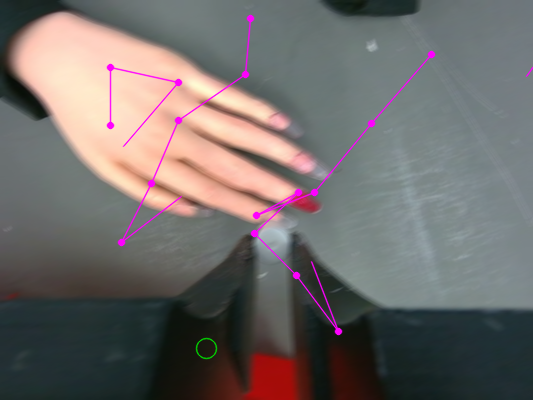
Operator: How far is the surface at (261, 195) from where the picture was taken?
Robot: 194 mm
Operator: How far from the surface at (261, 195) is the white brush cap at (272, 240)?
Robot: 73 mm
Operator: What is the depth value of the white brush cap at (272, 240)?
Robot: 124 mm
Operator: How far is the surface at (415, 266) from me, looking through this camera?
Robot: 212 mm
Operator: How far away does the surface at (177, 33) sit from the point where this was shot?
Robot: 202 mm
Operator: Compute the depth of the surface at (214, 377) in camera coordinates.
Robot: 39 mm
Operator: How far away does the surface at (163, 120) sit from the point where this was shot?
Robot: 173 mm
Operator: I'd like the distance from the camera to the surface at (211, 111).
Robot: 179 mm
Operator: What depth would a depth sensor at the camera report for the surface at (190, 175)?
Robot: 185 mm
